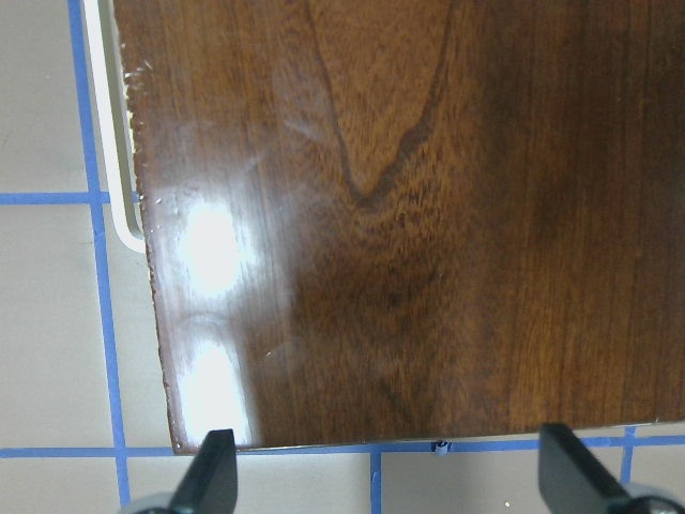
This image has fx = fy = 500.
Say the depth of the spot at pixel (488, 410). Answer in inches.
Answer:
9.3 in
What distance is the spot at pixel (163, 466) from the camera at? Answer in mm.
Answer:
470 mm
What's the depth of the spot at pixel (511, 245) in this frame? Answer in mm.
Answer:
221 mm
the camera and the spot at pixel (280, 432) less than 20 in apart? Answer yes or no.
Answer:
yes
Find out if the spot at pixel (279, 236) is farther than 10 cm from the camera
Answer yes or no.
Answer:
yes
